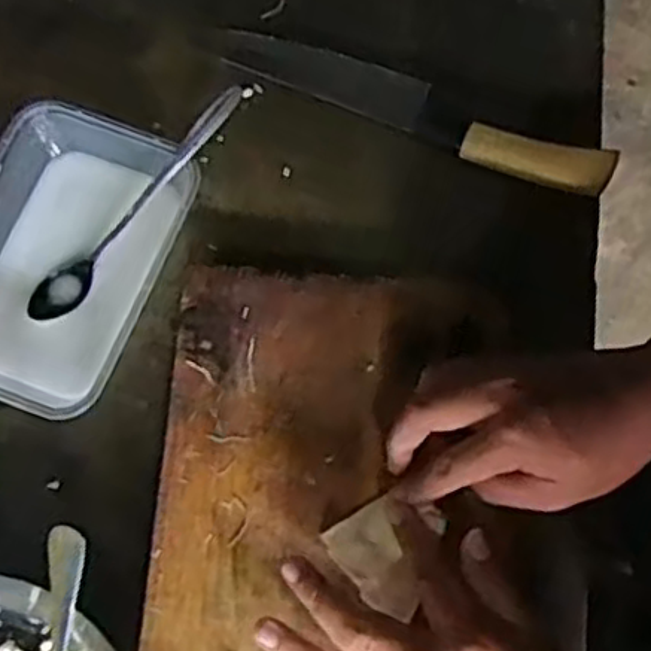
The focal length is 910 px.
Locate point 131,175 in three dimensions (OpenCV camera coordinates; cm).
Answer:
(-11.8, -9.2, 56.5)

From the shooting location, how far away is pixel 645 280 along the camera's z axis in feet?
4.455

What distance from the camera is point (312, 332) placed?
1.698ft

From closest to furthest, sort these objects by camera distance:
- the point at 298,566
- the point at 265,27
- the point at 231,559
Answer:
the point at 298,566, the point at 231,559, the point at 265,27

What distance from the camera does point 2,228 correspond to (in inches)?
21.37

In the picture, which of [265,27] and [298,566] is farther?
[265,27]

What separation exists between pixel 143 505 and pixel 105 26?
314mm

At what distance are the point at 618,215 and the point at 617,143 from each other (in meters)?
0.122

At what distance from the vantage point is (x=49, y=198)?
586 millimetres

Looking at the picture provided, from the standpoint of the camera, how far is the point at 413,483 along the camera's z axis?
473 mm

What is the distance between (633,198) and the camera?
1399 mm

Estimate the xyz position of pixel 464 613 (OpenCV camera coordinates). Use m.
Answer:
(0.067, 0.138, 0.431)

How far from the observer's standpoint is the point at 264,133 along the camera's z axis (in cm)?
57.2

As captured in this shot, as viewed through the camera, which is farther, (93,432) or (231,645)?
(93,432)

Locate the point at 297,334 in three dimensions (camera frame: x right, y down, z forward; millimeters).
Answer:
(-16, 5, 516)

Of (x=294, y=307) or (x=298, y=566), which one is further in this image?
(x=294, y=307)

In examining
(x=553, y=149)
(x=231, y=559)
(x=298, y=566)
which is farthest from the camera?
(x=553, y=149)

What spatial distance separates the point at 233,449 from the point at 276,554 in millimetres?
62

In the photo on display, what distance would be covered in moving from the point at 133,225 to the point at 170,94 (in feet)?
0.326

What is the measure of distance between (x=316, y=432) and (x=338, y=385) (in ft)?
0.096

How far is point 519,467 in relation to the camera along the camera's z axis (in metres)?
0.440

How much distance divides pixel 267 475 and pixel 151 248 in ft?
0.512

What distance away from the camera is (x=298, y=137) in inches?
22.48
